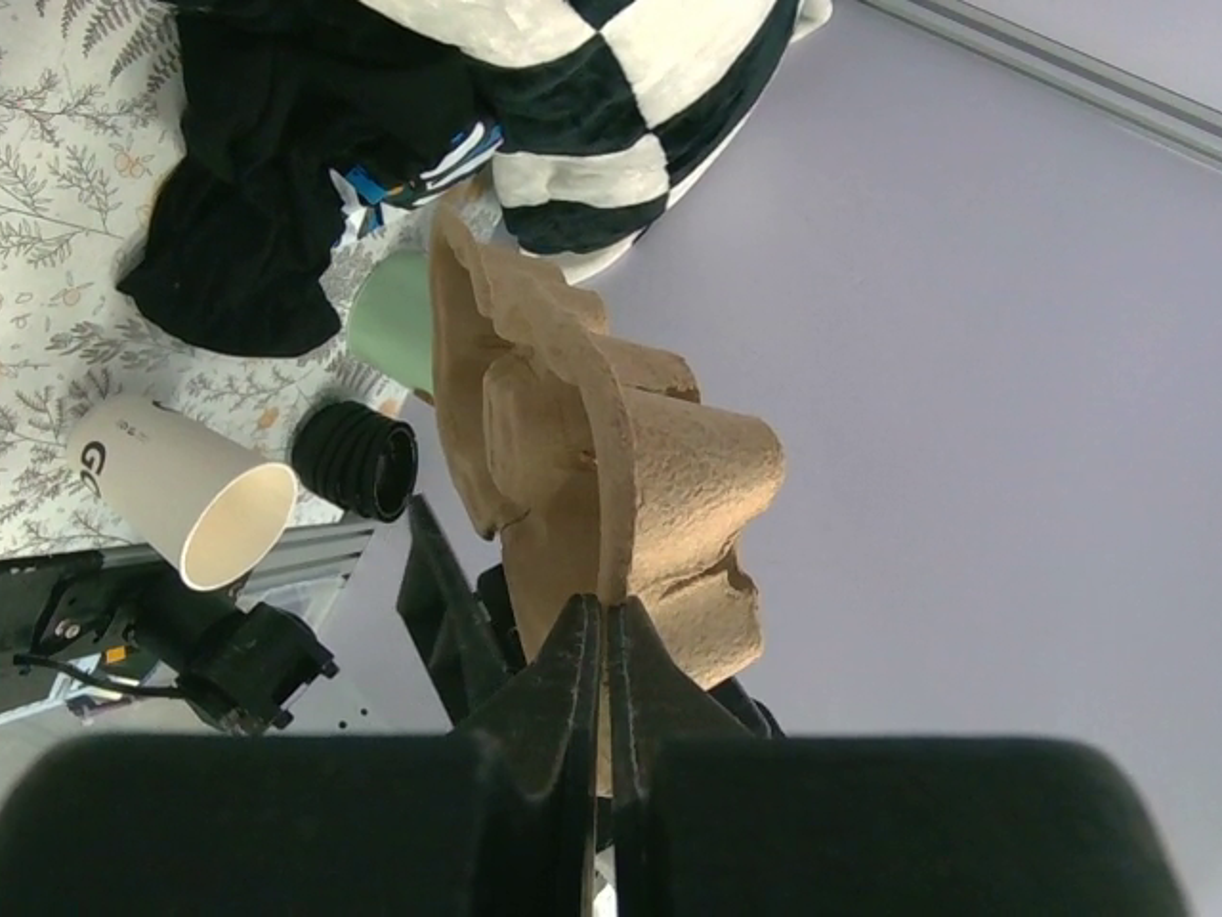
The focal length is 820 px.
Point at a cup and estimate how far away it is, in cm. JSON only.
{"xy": [193, 488], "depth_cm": 45.2}
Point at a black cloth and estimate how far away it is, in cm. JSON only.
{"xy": [323, 90], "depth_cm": 43.3}
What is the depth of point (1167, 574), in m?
0.77
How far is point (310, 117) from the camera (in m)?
0.44
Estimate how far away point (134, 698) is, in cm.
66.7
